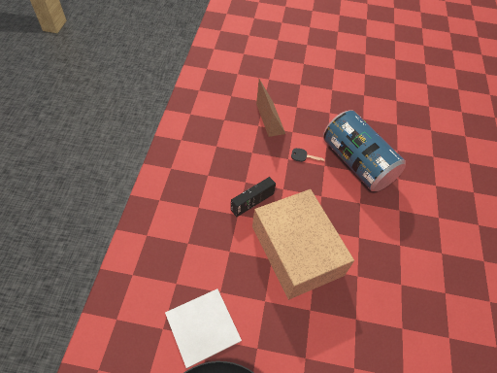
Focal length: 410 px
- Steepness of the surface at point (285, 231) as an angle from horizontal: 0°
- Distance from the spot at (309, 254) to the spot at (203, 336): 164 millimetres
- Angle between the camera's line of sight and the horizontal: 56°
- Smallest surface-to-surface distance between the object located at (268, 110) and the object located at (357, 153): 65 millimetres
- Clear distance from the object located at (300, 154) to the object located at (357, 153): 20 millimetres
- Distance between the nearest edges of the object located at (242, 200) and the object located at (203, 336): 111 millimetres
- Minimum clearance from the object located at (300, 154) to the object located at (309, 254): 86 millimetres
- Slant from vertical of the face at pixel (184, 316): 90°
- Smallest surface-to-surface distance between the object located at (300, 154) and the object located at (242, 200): 70 millimetres
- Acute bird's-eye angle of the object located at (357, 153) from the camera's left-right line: 57°
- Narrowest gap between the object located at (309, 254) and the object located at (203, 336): 77 millimetres
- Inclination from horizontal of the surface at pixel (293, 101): 0°
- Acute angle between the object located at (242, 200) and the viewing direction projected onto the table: 49°
